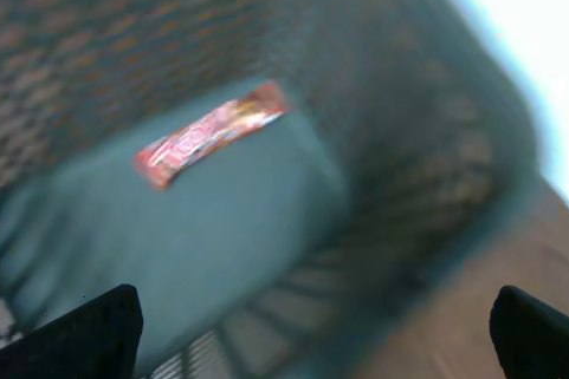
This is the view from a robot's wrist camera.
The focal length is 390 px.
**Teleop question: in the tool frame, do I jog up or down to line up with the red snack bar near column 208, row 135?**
down

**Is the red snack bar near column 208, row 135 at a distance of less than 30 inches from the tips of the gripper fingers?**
yep

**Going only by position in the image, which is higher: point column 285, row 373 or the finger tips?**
the finger tips

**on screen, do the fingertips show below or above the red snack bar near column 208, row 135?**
below

